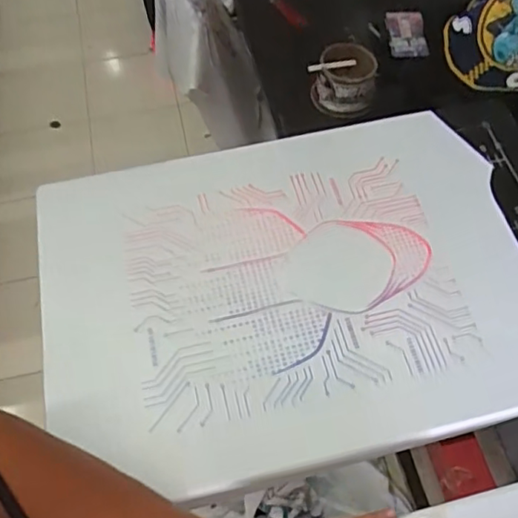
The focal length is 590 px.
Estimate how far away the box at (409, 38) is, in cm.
95.9
